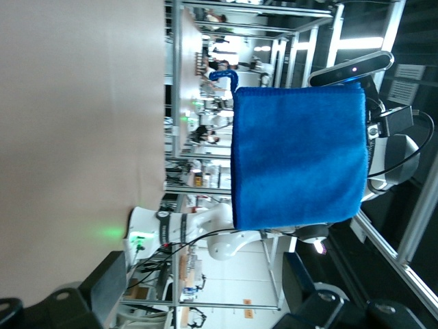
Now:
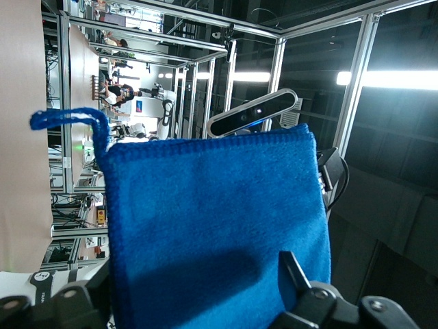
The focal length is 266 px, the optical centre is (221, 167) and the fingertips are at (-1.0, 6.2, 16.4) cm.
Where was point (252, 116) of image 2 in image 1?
[347, 74]
